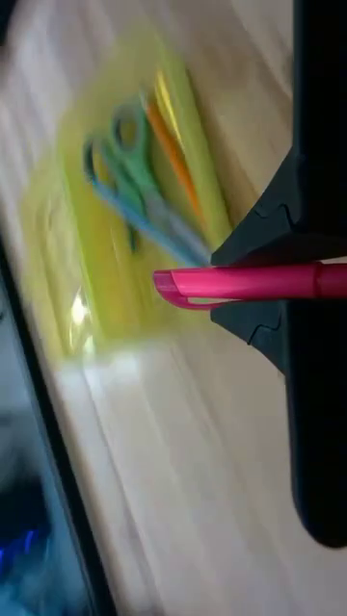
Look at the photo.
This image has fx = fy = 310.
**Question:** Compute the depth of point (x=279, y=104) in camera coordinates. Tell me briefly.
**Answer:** Looks like 19.1 centimetres.

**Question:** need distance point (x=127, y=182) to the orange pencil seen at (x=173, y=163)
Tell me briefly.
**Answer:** Approximately 5.1 centimetres.

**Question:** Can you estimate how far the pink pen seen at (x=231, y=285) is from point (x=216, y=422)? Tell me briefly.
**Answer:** About 18.1 centimetres, straight-line.

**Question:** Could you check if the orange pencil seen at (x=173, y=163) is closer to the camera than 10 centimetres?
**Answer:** no

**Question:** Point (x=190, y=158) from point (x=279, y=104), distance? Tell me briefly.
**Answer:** Close to 6.3 centimetres.

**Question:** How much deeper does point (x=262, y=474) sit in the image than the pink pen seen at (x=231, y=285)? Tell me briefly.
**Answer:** Around 13.0 centimetres deeper.

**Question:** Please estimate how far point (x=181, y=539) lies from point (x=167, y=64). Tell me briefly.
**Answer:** Around 38.4 centimetres, point to point.

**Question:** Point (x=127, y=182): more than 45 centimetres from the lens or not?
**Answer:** no

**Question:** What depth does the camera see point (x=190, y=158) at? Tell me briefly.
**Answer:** Estimated at 21.1 centimetres.

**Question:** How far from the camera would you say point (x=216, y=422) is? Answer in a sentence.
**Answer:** Point (x=216, y=422) sits about 24.3 centimetres away.

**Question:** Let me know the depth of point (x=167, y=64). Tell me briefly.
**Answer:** Approximately 21.0 centimetres.

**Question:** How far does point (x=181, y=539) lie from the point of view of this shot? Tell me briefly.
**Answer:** Depth: 28.0 centimetres.

